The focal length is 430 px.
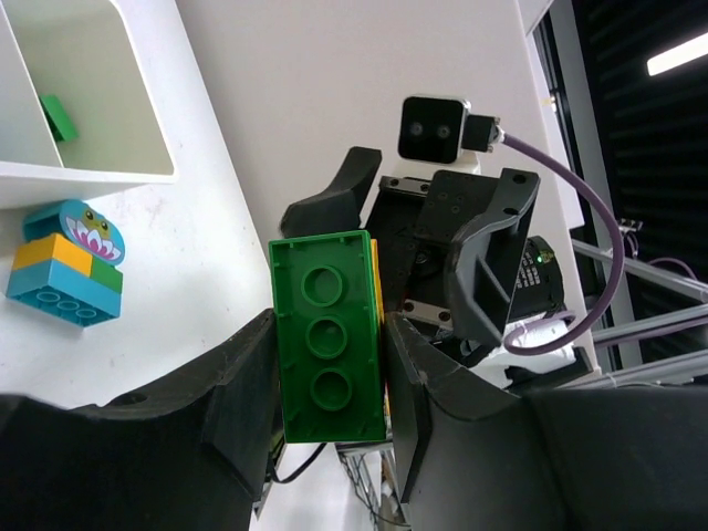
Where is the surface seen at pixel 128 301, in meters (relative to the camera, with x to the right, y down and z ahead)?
(-0.202, 0.026, 0.381)

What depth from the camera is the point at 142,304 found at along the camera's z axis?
397 millimetres

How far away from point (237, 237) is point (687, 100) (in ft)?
11.06

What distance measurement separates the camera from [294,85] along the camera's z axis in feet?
2.45

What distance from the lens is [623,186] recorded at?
3.74 meters

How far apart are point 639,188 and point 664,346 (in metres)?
1.29

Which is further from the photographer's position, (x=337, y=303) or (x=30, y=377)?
(x=30, y=377)

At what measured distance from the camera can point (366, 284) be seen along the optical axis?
13.9 centimetres

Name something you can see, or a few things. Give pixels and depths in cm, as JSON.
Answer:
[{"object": "small green lego", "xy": [60, 115], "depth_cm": 31.0}]

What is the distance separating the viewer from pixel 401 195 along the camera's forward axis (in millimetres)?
278

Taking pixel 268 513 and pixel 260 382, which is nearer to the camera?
pixel 260 382

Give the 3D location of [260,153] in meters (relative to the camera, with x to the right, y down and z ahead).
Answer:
(-0.172, -0.213, 0.776)

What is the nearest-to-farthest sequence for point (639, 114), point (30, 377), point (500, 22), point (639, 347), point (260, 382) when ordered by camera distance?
point (260, 382) < point (30, 377) < point (500, 22) < point (639, 114) < point (639, 347)

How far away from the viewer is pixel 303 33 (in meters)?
0.73

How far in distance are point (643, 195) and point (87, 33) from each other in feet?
13.54

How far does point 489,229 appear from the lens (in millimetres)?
198

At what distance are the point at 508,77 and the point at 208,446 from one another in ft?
2.62

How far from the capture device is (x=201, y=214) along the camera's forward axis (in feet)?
1.88
